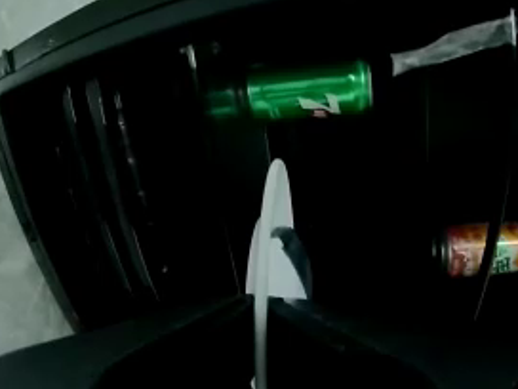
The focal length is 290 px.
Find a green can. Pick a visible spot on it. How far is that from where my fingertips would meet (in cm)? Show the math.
Where the fingertips would meet: at (270, 294), depth ≈ 11.0 cm
Green can: at (324, 90), depth ≈ 23.6 cm
Ahead = object depth - fingertip depth = 23.6 - 11.0 = 12.6 cm
Right of the fingertips ≈ 5.4 cm
Down from the fingertips ≈ -11.4 cm
Total distance = sqrt(ahead^2 + right^2 + down^2) = sqrt(12.6^2 + 5.4^2 + (-11.4)^2) = 17.8 cm
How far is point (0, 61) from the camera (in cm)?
19.8
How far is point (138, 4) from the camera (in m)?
0.14
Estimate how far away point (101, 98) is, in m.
0.23
